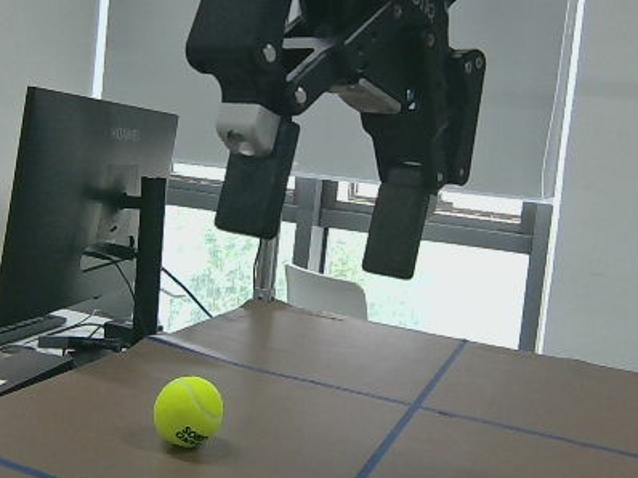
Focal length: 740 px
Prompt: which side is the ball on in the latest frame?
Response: Left.

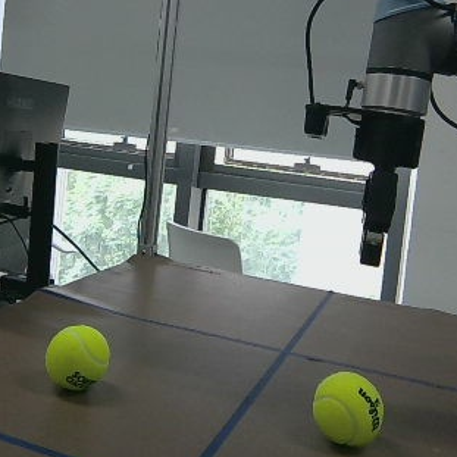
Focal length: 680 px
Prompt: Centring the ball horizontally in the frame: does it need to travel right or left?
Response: Left.

